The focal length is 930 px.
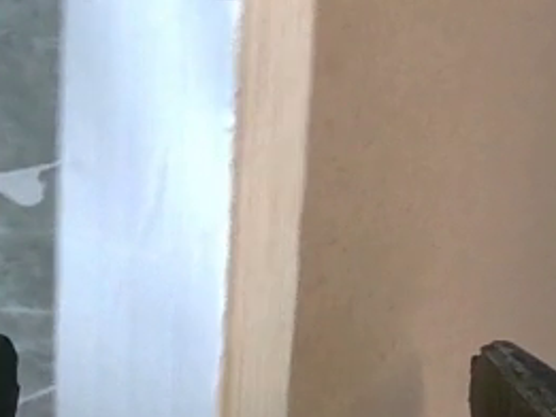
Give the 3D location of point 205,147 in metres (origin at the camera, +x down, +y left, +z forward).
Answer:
(-0.006, 0.007, 0.087)

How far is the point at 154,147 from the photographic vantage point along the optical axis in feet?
0.294

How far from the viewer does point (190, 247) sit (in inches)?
3.54

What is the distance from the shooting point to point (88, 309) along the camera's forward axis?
96mm

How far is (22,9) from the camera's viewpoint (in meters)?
0.326

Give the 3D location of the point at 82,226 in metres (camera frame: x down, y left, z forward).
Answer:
(0.002, 0.020, 0.095)

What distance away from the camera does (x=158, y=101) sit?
0.089m

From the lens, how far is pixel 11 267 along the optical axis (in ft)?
1.111

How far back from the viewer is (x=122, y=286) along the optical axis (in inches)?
3.70

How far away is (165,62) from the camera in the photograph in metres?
0.088

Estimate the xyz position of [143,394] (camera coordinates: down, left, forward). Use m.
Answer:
(0.019, 0.014, 0.094)

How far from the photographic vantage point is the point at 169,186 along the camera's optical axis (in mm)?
90
